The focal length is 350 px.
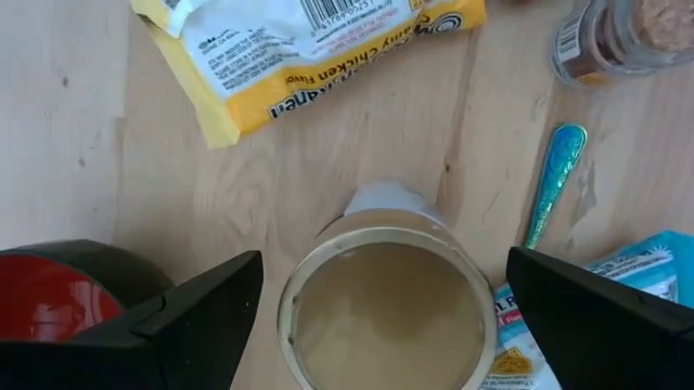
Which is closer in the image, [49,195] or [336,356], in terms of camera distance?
[336,356]

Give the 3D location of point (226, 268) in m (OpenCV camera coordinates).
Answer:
(-0.032, 0.018, 0.090)

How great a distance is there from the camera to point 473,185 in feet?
0.627

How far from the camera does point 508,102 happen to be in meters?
0.181

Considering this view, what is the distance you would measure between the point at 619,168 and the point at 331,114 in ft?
0.507

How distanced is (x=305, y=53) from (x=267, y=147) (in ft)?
0.223

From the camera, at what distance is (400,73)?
184 mm

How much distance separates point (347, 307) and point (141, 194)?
7.07 inches

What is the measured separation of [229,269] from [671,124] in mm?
218

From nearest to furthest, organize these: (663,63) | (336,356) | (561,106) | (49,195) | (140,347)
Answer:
(140,347)
(336,356)
(663,63)
(561,106)
(49,195)

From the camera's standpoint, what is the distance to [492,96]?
18.2 centimetres

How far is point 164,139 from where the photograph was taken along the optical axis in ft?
0.672

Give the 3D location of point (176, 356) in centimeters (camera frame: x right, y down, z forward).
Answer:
(-3.2, 2.9, 6.4)

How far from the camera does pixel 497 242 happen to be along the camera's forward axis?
19.5 centimetres

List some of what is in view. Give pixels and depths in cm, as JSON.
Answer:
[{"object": "yellow ramen packet", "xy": [298, 54], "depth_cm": 14.7}, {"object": "red bowl", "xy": [54, 298], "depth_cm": 18.0}, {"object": "blue pouch", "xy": [641, 265], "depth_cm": 16.6}, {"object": "tall spice jar", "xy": [382, 298], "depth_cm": 8.8}, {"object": "teal spoon", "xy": [552, 178], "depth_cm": 18.4}]

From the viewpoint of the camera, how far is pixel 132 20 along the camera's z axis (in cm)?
19.4

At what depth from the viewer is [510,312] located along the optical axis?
0.171 metres

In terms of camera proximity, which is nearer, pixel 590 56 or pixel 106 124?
pixel 590 56
